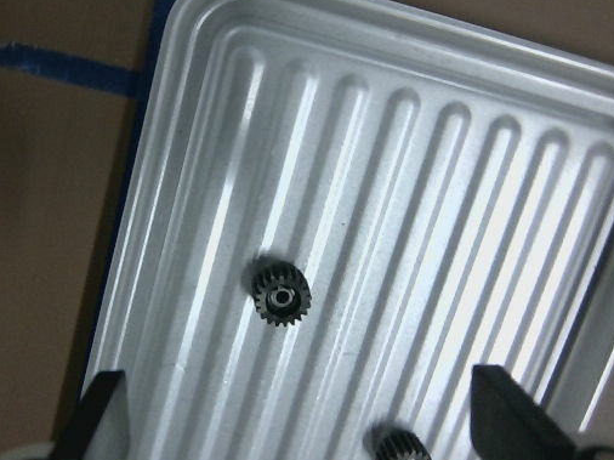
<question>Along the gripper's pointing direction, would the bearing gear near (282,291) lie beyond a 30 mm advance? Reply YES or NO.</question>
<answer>YES</answer>
